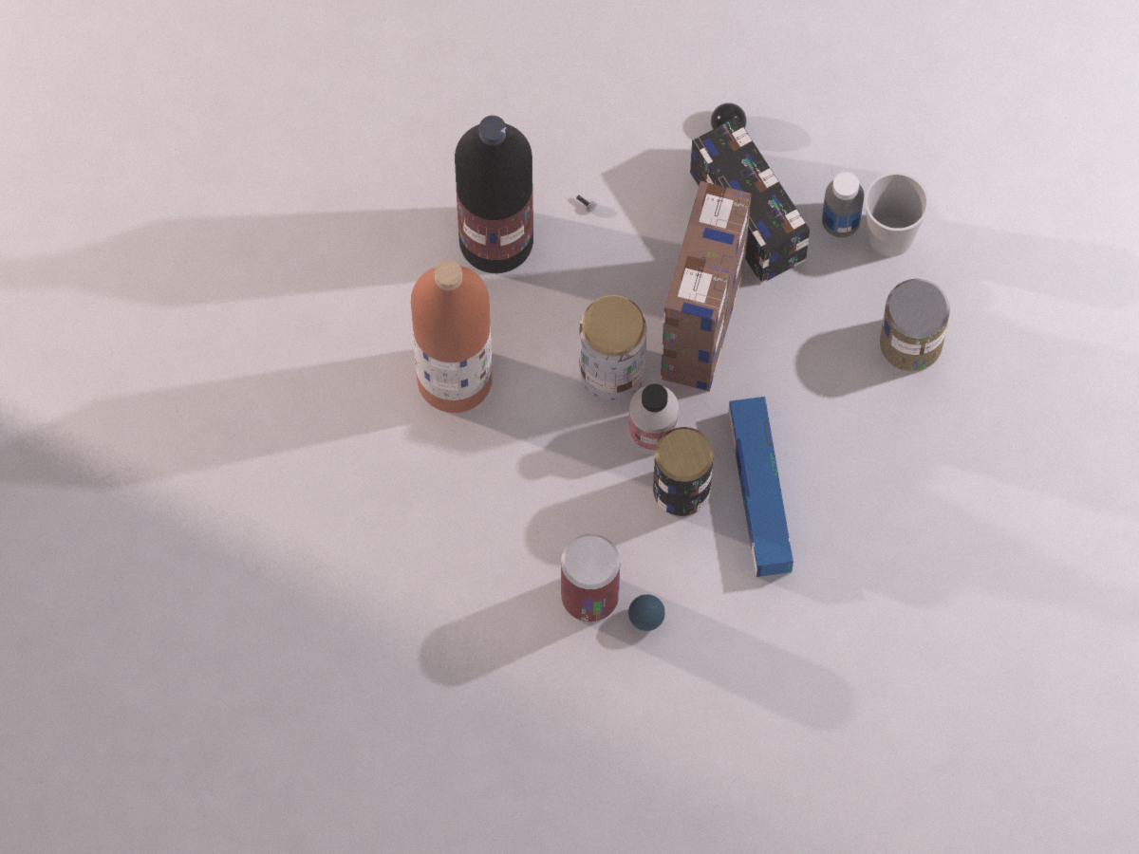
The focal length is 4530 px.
[request] Is the box @ (769, 199) at less than 9 meters from the camera? Yes or no?
[reply] yes
[request] Is the can @ (682, 471) at less than 3 meters from the camera? Yes or no?
[reply] no
[request] Is the bottle @ (651, 416) at less than 10 meters from the camera? Yes or no?
[reply] yes
